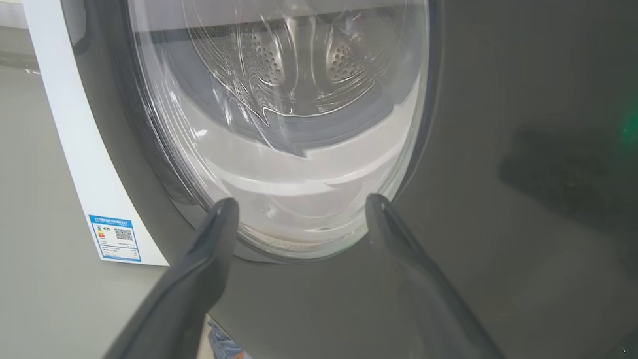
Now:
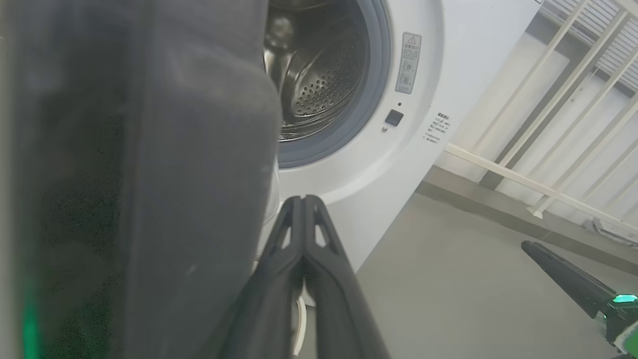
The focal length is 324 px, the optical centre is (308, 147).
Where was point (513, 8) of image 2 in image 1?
out of view
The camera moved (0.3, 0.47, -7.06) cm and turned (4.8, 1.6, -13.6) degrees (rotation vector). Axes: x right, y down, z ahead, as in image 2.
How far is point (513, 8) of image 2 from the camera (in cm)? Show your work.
Same point in image 1: out of view, so can't triangulate
Estimated depth: about 38.8 cm
